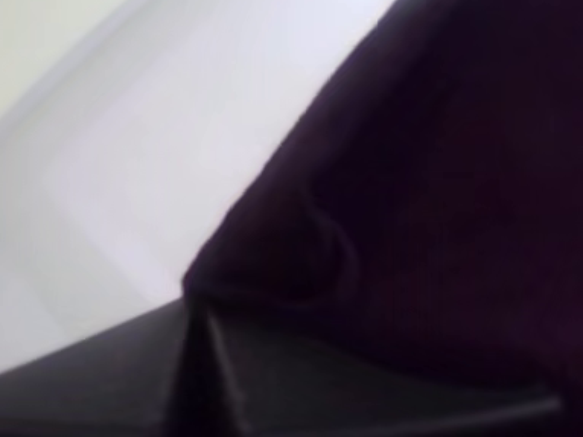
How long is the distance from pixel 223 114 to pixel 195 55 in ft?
0.419

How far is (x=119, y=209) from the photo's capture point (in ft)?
2.715

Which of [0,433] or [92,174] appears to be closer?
[0,433]

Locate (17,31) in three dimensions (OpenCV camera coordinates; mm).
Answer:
(-534, -371, 890)

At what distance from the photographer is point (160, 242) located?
819mm

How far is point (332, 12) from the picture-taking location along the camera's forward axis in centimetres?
92.0

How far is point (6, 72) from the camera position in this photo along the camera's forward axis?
87.0cm

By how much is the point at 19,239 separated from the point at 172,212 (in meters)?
0.276

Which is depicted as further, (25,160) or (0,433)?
(25,160)

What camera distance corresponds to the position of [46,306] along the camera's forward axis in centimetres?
78.7

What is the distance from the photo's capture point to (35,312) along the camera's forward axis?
785mm

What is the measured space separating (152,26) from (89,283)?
18.92 inches

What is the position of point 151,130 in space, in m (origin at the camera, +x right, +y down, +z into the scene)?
(-0.236, -0.149, 0.858)

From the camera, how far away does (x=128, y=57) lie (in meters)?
0.883

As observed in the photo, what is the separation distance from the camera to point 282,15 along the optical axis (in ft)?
2.995

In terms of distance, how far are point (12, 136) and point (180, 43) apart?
352mm

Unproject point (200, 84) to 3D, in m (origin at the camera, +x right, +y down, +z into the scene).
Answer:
(-0.155, -0.232, 0.878)

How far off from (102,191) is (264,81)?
0.334 metres

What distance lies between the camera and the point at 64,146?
84.5 centimetres
